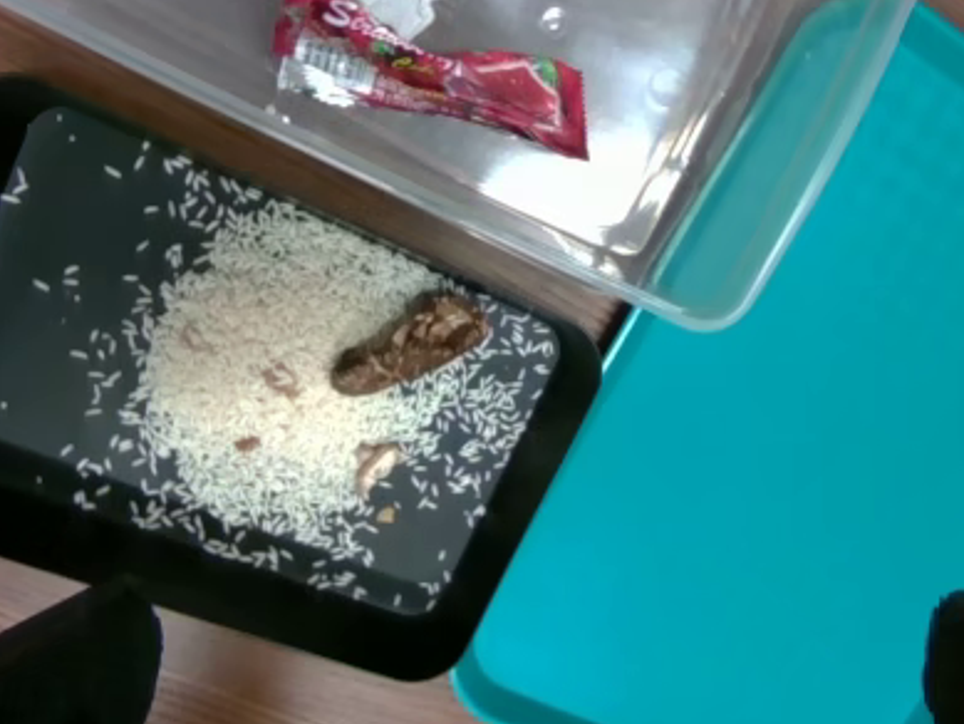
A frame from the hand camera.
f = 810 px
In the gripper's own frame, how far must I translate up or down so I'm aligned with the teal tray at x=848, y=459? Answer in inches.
Down 7.0 in
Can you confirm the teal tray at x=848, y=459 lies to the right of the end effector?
Yes
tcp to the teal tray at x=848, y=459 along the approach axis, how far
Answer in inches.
11.4 in
